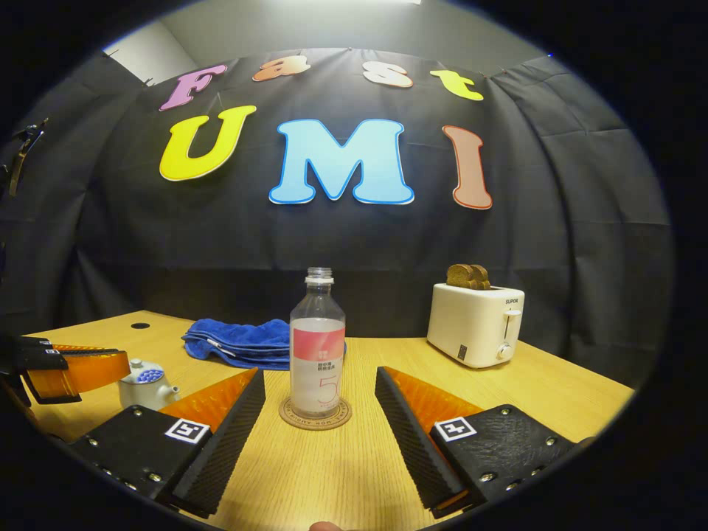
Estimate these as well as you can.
Question: Would you mind estimating how wide the bottle at (316, 318) is?
Answer: 0.055 meters

Question: Say the depth of the bottle at (316, 318).
Answer: 0.231 meters

Question: Tell me the distance from the viewpoint to the white toaster at (474, 314).
Answer: 0.350 meters

